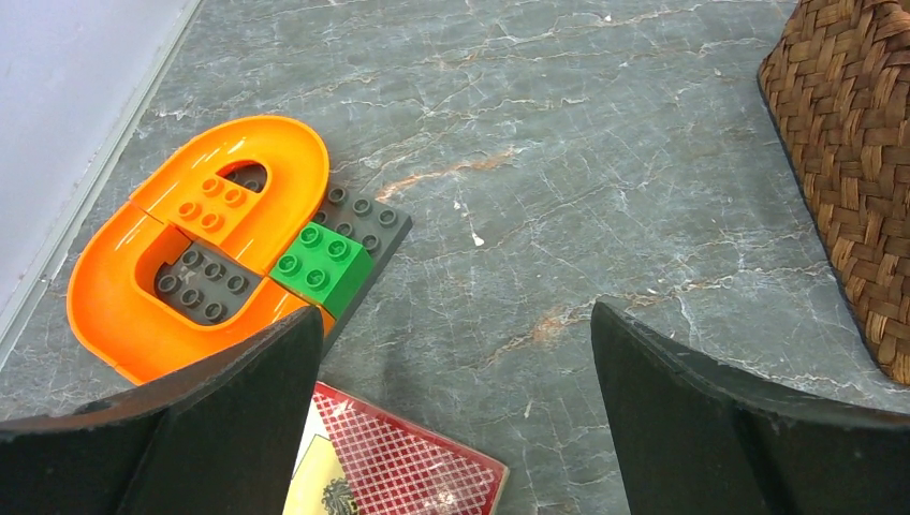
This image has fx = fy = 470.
After going 200mm forward, am I still short of the brown woven basket seen at <835, 69>? Reply YES or NO. Answer: NO
so is the brown woven basket seen at <835, 69> left of the tool tip or what
Reply YES or NO. Answer: NO
